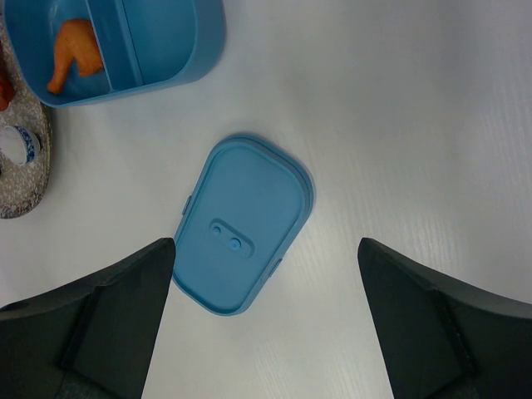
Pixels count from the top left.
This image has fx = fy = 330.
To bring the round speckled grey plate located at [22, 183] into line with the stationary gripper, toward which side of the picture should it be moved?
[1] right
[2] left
1
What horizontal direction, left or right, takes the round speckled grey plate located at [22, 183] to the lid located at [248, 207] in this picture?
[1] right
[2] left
1
